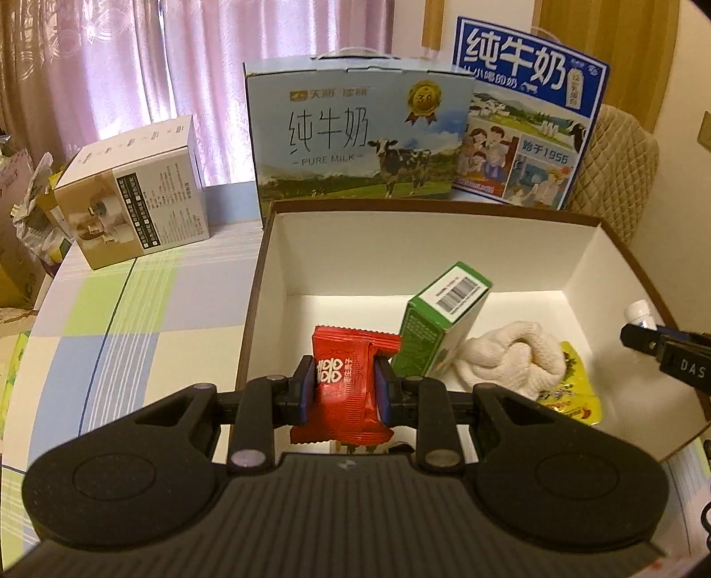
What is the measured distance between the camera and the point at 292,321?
1.042 ft

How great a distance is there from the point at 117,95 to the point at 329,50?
0.859 m

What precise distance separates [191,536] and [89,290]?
42.6cm

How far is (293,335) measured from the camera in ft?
1.008

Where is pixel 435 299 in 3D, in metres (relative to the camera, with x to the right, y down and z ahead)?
(0.053, 0.010, 0.193)

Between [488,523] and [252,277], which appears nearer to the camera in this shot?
[488,523]

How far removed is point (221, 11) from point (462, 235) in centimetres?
121.0

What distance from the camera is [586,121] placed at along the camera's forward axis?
33.8 cm

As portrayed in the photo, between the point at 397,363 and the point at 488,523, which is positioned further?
the point at 397,363

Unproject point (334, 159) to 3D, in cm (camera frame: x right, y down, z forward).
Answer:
(-1.5, -14.5, 37.0)

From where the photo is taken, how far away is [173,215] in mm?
357

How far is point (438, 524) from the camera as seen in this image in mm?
43

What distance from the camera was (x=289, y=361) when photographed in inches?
11.36

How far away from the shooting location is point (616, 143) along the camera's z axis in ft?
1.574

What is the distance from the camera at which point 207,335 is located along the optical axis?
306 millimetres

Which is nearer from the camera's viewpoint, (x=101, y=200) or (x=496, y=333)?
(x=496, y=333)

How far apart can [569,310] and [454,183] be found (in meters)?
0.271

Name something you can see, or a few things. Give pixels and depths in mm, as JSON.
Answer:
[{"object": "open white-lined box", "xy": [400, 249], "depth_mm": 299}, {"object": "red candy packet", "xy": [349, 389], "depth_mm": 136}]
